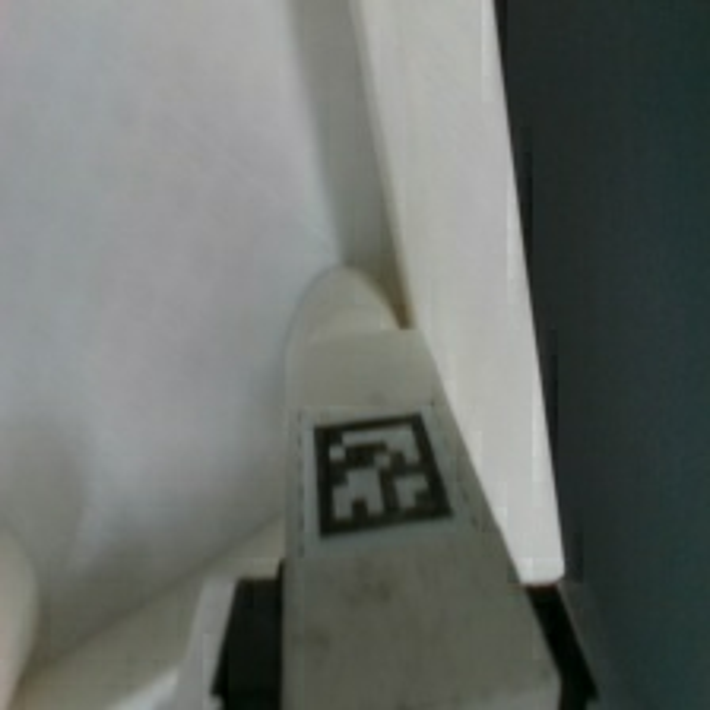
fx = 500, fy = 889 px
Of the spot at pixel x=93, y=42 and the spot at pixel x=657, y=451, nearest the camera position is the spot at pixel x=93, y=42.
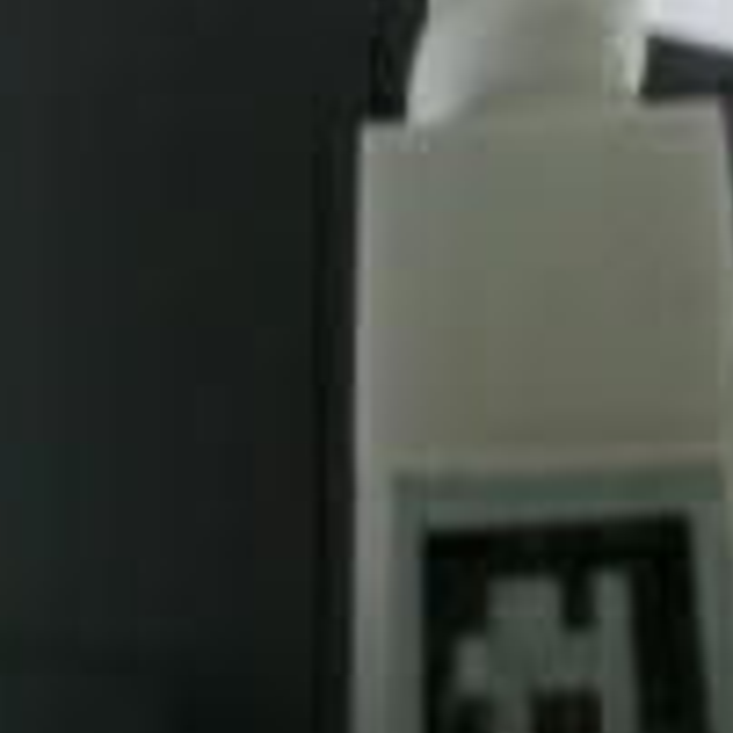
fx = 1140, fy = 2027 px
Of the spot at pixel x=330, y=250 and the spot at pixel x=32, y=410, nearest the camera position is the spot at pixel x=330, y=250.
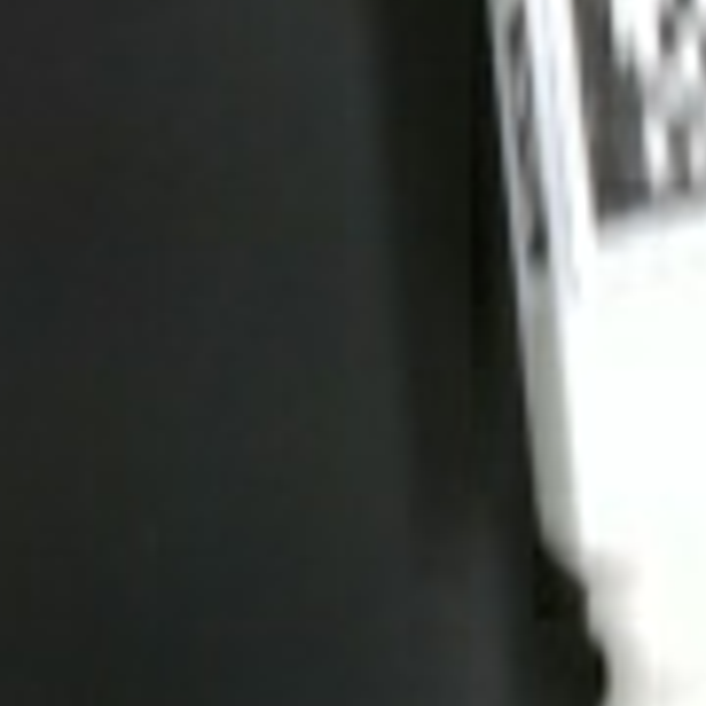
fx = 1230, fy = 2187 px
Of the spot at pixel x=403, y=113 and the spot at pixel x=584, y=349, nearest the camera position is the spot at pixel x=584, y=349.
